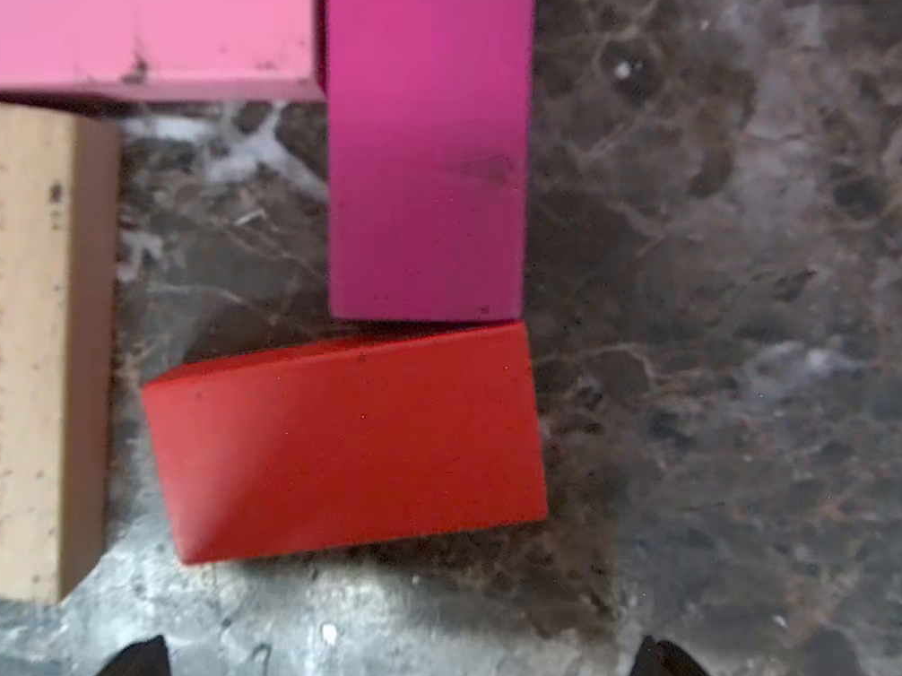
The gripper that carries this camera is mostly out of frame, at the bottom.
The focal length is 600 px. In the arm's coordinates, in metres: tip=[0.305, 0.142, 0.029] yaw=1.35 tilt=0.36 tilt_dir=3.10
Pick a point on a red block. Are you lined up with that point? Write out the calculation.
Red block: at (351, 440)
Going straight down, the gripper lands at: (404, 604)
Offset right in the picture ~ -0.008 m
Offset up in the picture ~ 0.034 m
Picture right, in the arm's axes = (cos(yaw), sin(yaw)) = (cos(1.35), sin(1.35)) = (0.219, 0.976)
Picture up, in the arm's axes = (-sin(yaw), cos(yaw)) = (-0.976, 0.219)
Move = offset right * picture right + offset up * picture up = -0.008 * (0.219, 0.976) + 0.034 * (-0.976, 0.219) = (-0.035, 0.000) m
Target = tip + move = (0.305, 0.142) + (-0.035, 0.000) = (0.270, 0.142) m
Length of the move = sqrt((-0.035)**2 + 0.000**2) = 0.035 m
Lined up (within 0.02 m)? 0.035 >= 0.02, so no
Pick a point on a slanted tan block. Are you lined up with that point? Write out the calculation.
Slanted tan block: at (11, 168)
Going straight down, the gripper lands at: (404, 604)
Offset right in the picture ~ -0.059 m
Offset up in the picture ~ 0.073 m
Picture right, in the arm's axes = (cos(yaw), sin(yaw)) = (cos(1.35), sin(1.35)) = (0.219, 0.976)
Picture up, in the arm's axes = (-sin(yaw), cos(yaw)) = (-0.976, 0.219)
Move = offset right * picture right + offset up * picture up = -0.059 * (0.219, 0.976) + 0.073 * (-0.976, 0.219) = (-0.084, -0.042) m
Target = tip + move = (0.305, 0.142) + (-0.084, -0.042) = (0.221, 0.100) m
Length of the move = sqrt((-0.084)**2 + (-0.042)**2) = 0.094 m
Lined up (within 0.02 m)? 0.094 >= 0.02, so no
